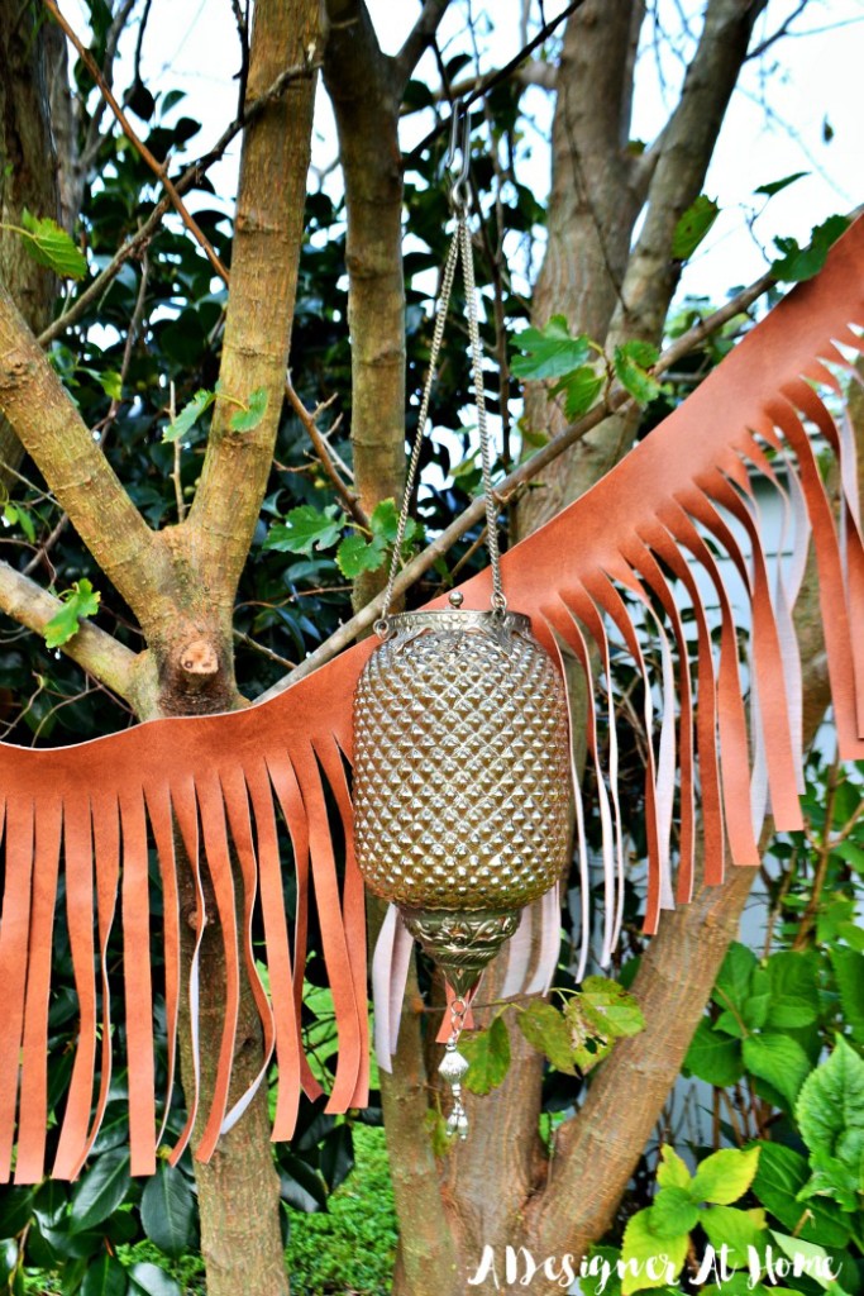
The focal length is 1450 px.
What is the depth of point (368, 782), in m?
0.909
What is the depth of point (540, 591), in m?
1.021
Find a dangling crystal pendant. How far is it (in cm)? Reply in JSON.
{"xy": [454, 1071], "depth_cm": 90.5}
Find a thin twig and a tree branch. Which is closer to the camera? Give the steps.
Thin twig: pixel (514, 481), depth ~ 113.7 cm
Tree branch: pixel (666, 1018), depth ~ 143.0 cm
Compare the depths: 113.7 < 143.0
Closer: thin twig
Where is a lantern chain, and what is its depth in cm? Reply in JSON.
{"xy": [480, 395], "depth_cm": 92.7}
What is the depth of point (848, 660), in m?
1.001
